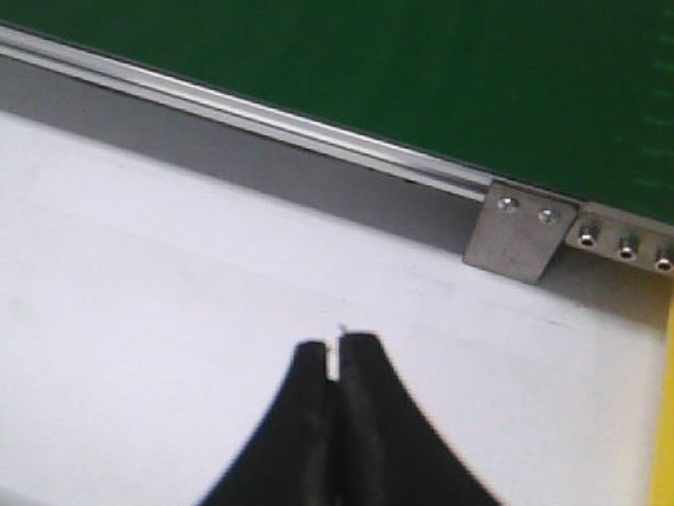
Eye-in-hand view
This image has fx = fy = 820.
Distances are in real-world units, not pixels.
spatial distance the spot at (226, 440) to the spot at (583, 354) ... 15.2cm
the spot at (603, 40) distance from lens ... 33.8cm
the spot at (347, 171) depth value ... 38.8cm
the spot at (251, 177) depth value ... 38.5cm
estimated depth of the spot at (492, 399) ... 34.3cm
